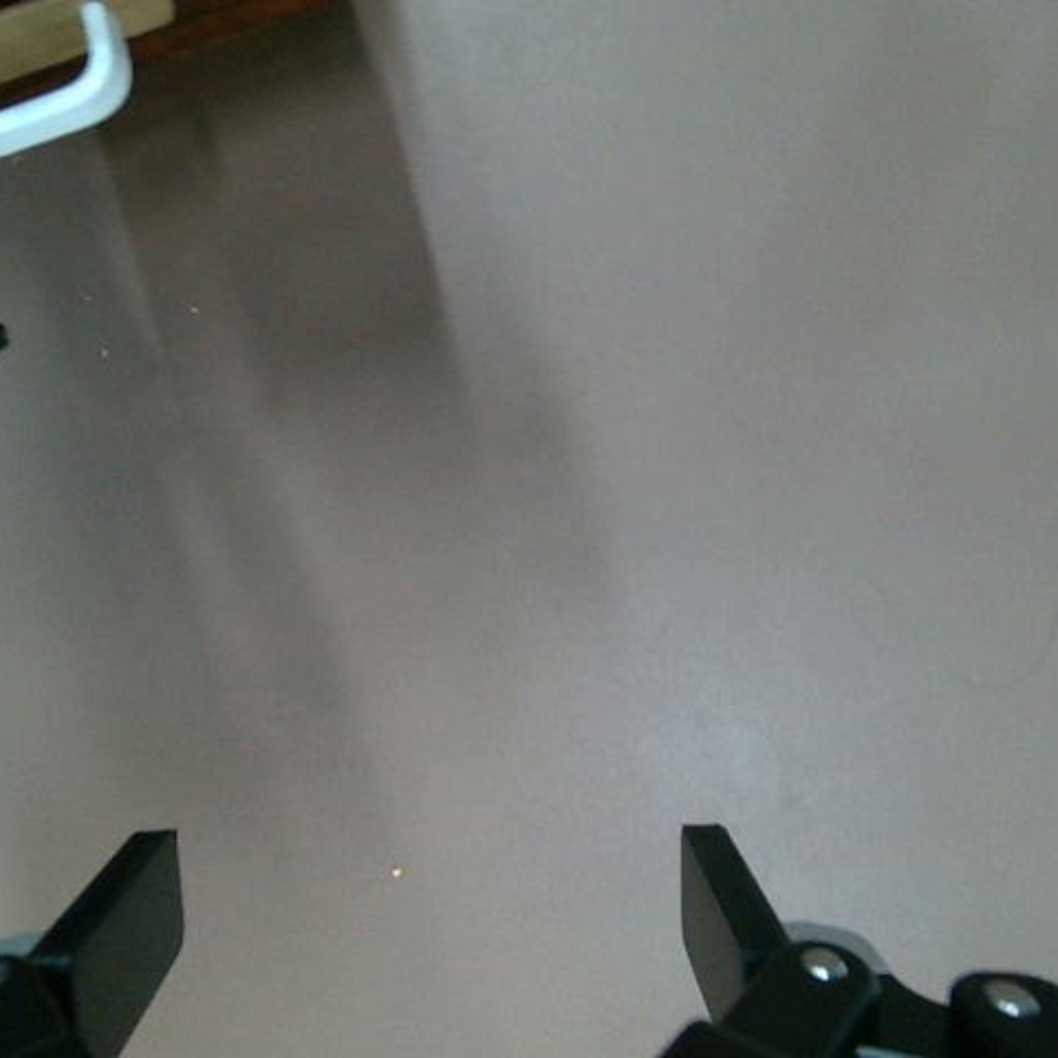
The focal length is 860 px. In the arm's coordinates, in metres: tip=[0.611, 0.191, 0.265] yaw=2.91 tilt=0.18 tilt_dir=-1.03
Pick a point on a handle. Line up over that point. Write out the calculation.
Handle: pixel (7, 128)
Going straight down, the gripper lands at: (530, 658)
Offset right in the image ≈ -0.165 m
Offset up in the image ≈ 0.202 m
Image right, in the arm's axes = (cos(yaw), sin(yaw)) = (cos(2.91), sin(2.91)) = (-0.973, 0.230)
Image up, in the arm's axes = (-sin(yaw), cos(yaw)) = (-0.230, -0.973)
Move = offset right · image right + offset up · image up = -0.165 · (-0.973, 0.230) + 0.202 · (-0.230, -0.973) = (0.114, -0.234) m
Goal = tip + move = (0.611, 0.191) + (0.114, -0.234) = (0.725, -0.043) m
Length of the move = √(0.114² + (-0.234)²) = 0.260 m
Already lined up (within 0.02 m)? 0.260 ≥ 0.02, so no
